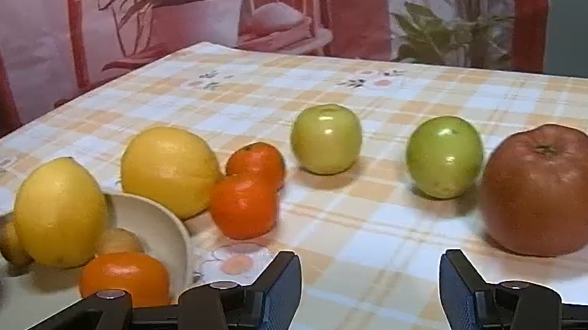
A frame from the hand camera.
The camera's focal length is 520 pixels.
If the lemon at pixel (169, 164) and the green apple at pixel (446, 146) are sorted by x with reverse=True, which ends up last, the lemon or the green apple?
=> the lemon
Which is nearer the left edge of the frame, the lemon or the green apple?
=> the lemon
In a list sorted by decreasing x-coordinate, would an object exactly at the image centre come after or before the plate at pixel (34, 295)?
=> before
